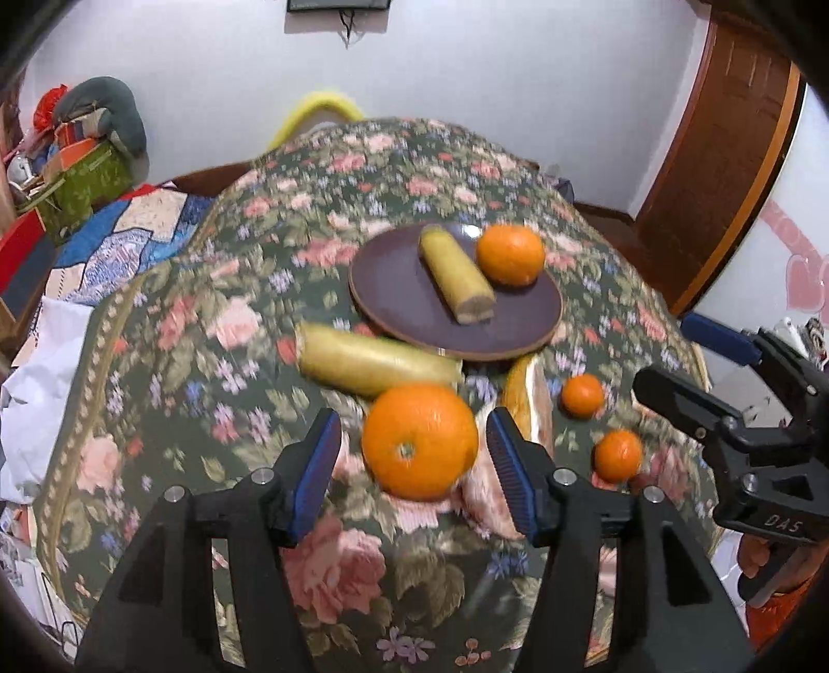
What does the large orange measure across? Round it. Best guess: 6 cm.
How far does the purple plate @ (394, 290) sit from the large orange @ (419, 447)? Round it. roughly 16 cm
